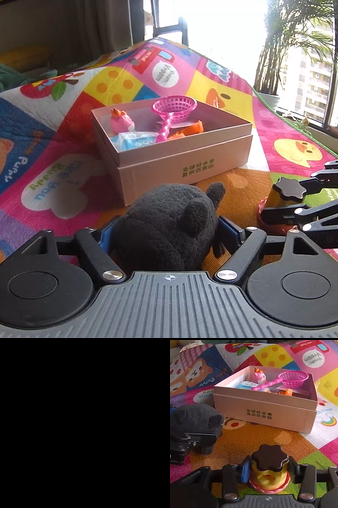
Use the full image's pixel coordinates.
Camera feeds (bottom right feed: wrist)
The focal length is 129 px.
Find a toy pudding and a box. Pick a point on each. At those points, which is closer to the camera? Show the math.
Toy pudding: pixel (269, 467), depth ≈ 10.8 cm
Box: pixel (263, 413), depth ≈ 23.2 cm
Comparison: 10.8 < 23.2
Closer: toy pudding
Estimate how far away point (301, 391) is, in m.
0.31
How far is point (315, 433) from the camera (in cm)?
24.0
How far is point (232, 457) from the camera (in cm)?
18.5
